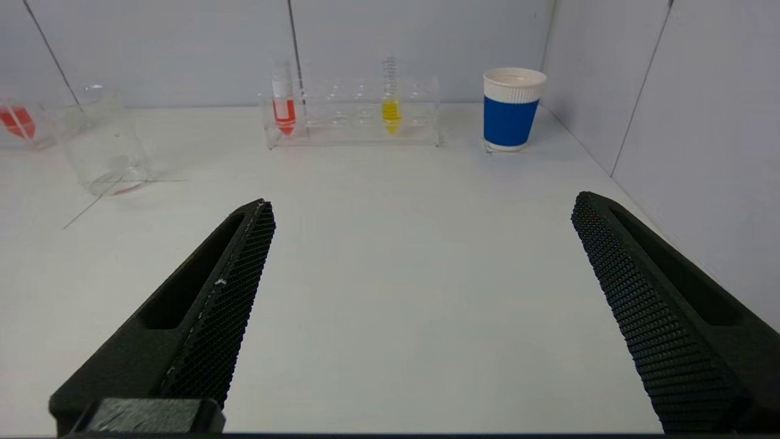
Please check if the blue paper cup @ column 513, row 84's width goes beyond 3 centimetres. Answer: Yep
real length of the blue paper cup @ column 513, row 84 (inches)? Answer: Approximately 4.2 inches
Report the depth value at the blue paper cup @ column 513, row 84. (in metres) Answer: Approximately 0.470 metres
